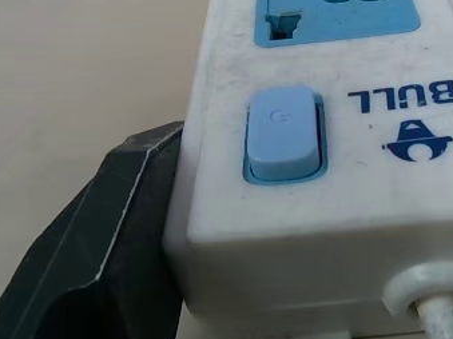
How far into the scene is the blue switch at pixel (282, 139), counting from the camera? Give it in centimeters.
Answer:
Maybe 7.7 centimeters.
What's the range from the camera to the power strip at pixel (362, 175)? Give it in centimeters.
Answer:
The camera is 7.5 centimeters from the power strip at pixel (362, 175).
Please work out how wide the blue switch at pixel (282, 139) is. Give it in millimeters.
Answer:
That'd be about 10 millimeters.
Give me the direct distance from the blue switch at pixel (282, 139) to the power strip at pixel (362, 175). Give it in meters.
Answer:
Roughly 0.013 meters.
